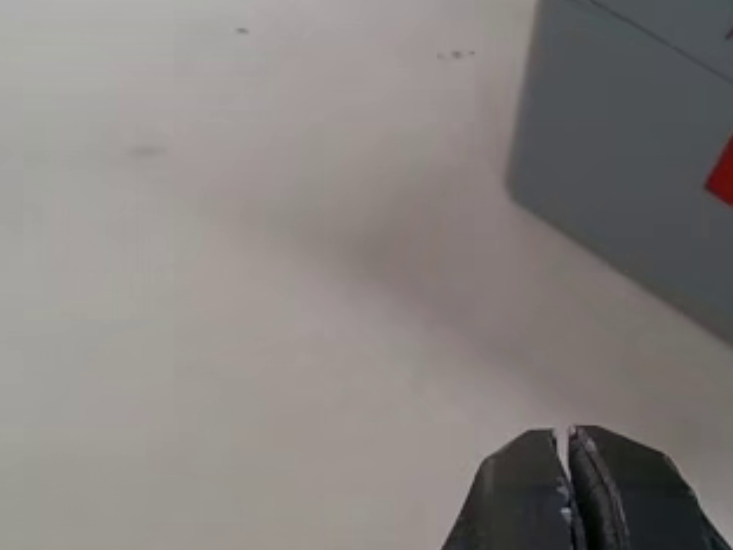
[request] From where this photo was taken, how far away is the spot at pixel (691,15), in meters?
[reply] 0.117 m
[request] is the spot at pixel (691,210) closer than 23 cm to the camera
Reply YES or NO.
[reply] YES
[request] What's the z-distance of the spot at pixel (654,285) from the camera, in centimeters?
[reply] 14.7 cm
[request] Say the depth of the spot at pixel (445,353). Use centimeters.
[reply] 14.0 cm
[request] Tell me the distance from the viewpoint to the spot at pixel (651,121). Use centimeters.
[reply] 12.9 cm
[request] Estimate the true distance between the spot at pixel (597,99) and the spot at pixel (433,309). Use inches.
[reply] 1.6 in
